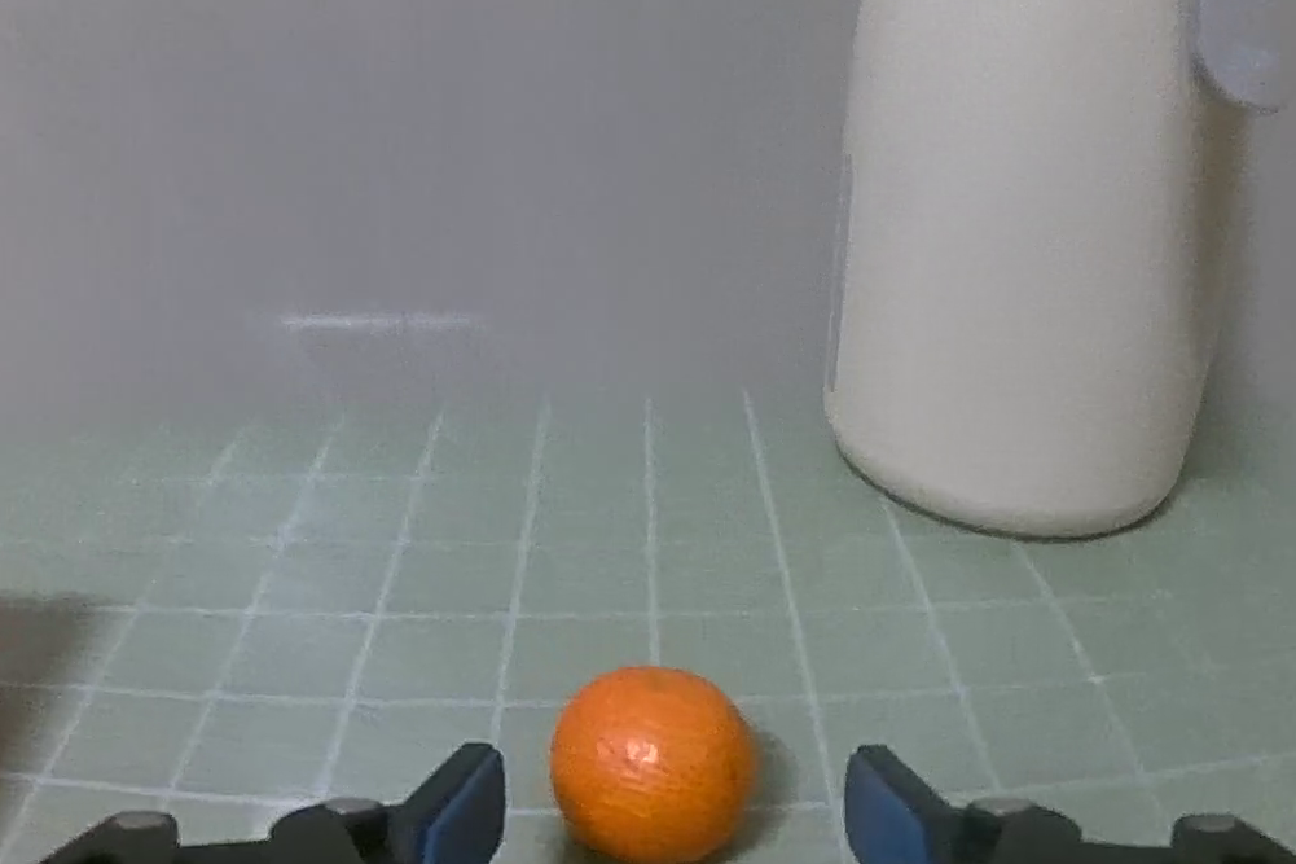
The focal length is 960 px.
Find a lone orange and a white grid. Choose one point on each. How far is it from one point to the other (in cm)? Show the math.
Lone orange: pixel (653, 785), depth ≈ 16.0 cm
White grid: pixel (1284, 643), depth ≈ 23.1 cm
Offset in the image plane ≈ 17.6 cm
Depth offset = 23.1 - 16.0 = 7.1 cm
Straight-line distance = √(offset in the image plane² + depth offset²) = √(17.6² + 7.1²) = 19.0 cm
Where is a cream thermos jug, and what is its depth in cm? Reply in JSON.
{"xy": [1026, 201], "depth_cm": 23.0}
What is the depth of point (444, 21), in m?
0.318
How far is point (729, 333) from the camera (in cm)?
38.2
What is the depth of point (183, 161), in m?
0.335
